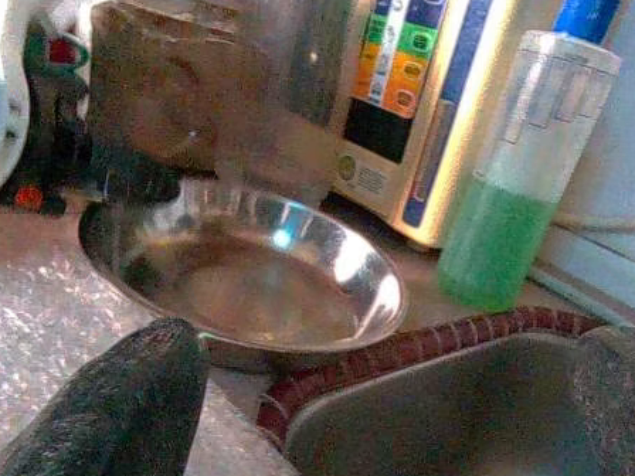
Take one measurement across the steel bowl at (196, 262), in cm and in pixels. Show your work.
Physical size ~ 15.8 cm
Edges: (81, 224), (396, 329)
Size in the image = sqrt((396 - 81)**2 + (329 - 224)**2) = 332 px
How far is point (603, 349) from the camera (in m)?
0.092
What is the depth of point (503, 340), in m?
0.392
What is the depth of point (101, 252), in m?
0.269
